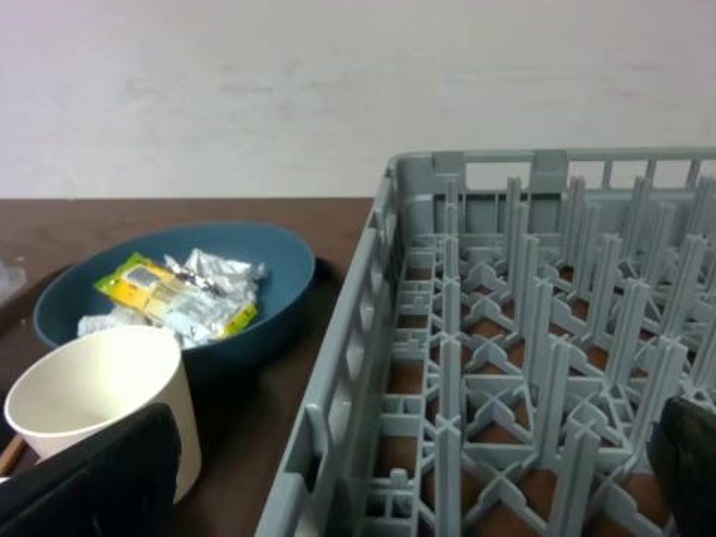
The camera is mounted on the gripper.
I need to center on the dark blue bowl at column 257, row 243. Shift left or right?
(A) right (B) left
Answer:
(B) left
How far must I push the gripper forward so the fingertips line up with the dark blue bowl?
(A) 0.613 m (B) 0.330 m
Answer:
(B) 0.330 m
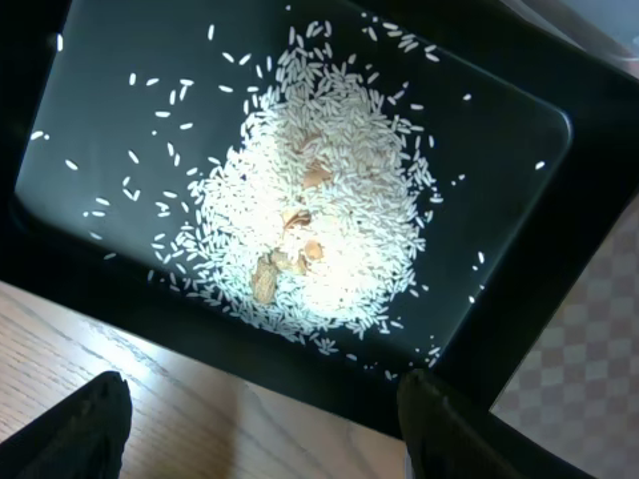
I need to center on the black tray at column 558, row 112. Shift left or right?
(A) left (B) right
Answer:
(B) right
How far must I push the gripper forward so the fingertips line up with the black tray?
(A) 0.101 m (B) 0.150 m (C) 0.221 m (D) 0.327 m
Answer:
(B) 0.150 m
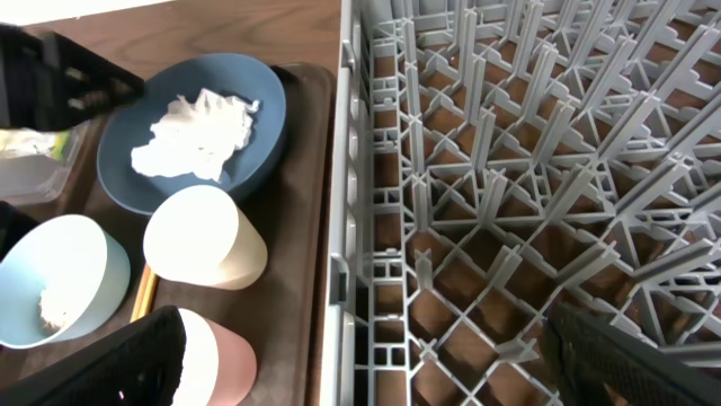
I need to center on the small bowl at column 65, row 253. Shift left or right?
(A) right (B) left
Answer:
(B) left
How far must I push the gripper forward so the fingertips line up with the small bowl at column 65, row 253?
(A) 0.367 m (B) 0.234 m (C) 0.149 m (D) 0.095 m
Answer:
(B) 0.234 m
